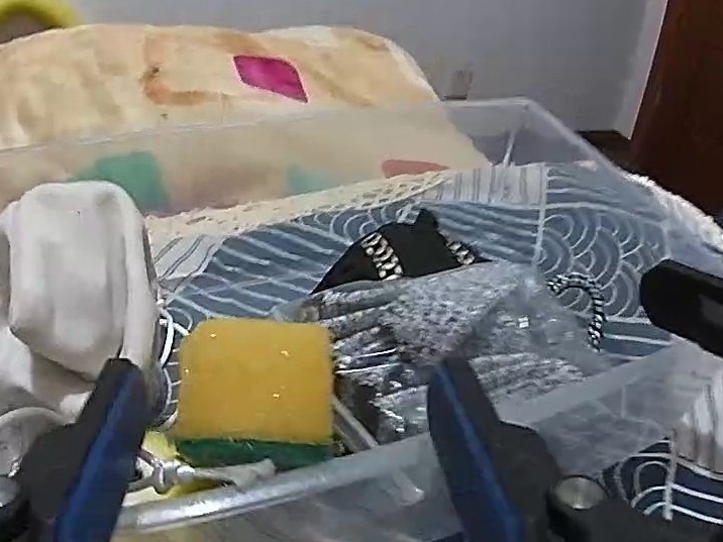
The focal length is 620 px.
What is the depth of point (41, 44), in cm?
70.3
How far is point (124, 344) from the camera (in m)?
0.171
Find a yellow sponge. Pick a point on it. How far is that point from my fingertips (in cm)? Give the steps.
Where the fingertips would meet: at (288, 377), depth ~ 13.1 cm
Yellow sponge: at (257, 381), depth ~ 12.4 cm
Ahead = object depth - fingertip depth = 12.4 - 13.1 = -0.7 cm
Right of the fingertips ~ -0.6 cm
Down from the fingertips ~ -0.1 cm
Straight-line distance = sqrt(ahead**2 + right**2 + down**2) = sqrt((-0.7)**2 + (-0.6)**2 + (-0.1)**2) = 0.9 cm
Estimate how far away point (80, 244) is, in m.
0.169
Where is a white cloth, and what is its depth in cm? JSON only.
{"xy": [62, 266], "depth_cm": 16.1}
